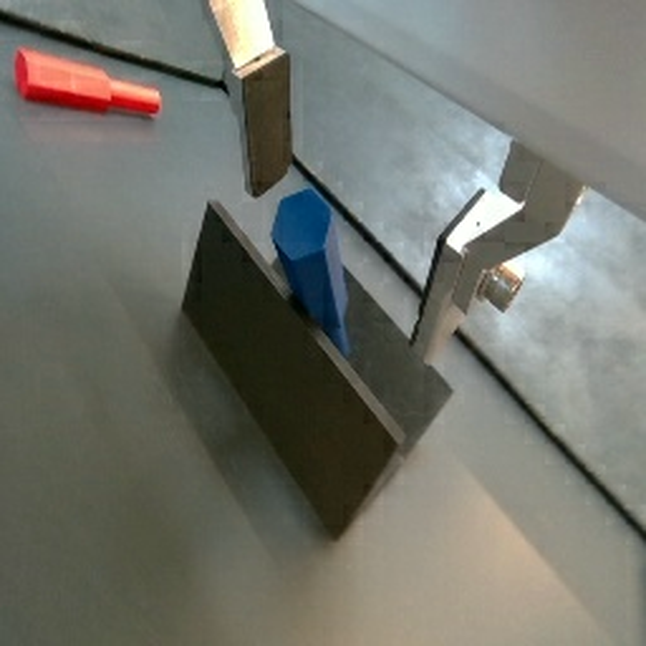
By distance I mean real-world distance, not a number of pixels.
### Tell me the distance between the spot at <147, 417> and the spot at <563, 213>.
15.0 centimetres.

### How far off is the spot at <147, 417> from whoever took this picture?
15.9 centimetres.

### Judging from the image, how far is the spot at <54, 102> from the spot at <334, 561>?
29.2 centimetres.

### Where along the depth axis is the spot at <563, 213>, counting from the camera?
8.6 centimetres.

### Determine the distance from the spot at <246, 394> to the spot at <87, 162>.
16.7 centimetres.

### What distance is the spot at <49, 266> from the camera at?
18.3 centimetres.

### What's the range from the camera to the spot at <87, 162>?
25.2 centimetres.

